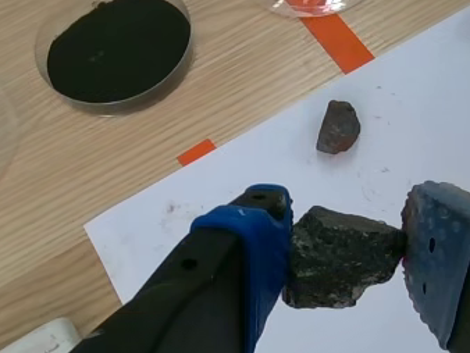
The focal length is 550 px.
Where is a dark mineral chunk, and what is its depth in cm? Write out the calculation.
Pixel: (342, 252)
Edges: (291, 253), (390, 277)
Size in pixels = sqrt((390 - 291)^2 + (277 - 253)^2) = 102 px
Real size ≈ 2.7 cm
Distance = focal length * real size / size in pixels = 550 * 2.7 / 102 = 14.6 cm
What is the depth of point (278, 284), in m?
0.14
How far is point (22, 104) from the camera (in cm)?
30.0
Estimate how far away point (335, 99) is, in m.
0.29
